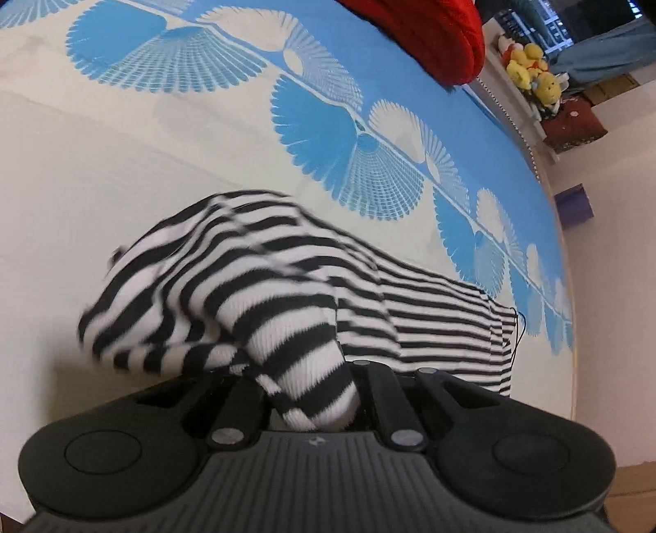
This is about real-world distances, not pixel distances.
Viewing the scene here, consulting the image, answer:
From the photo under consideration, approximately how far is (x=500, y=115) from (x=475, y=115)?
401 mm

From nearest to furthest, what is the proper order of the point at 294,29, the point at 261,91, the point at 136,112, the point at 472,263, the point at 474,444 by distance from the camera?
the point at 474,444, the point at 136,112, the point at 261,91, the point at 294,29, the point at 472,263

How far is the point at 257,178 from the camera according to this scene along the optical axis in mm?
280

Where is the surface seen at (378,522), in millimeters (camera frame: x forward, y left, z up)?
(37, -10, -40)

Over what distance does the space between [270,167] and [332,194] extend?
77mm

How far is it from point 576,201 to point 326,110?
1565mm

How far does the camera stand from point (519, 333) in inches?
22.39

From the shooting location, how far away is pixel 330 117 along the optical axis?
364 millimetres

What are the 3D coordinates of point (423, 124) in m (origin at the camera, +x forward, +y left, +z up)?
(0.527, -0.204, 0.298)

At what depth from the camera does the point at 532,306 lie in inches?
25.99

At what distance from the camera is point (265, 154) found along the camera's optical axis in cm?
29.3

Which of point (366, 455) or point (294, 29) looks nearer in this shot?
point (366, 455)

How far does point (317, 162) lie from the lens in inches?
13.00

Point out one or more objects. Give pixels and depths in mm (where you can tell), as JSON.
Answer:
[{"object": "striped garment", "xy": [287, 283]}, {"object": "blue-and-white patterned sheet", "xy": [410, 107], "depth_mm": 518}]

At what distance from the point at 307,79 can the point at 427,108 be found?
34.3 cm

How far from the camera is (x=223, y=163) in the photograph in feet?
0.862

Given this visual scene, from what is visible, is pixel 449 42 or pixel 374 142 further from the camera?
pixel 449 42

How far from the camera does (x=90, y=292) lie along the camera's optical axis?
17.5 cm
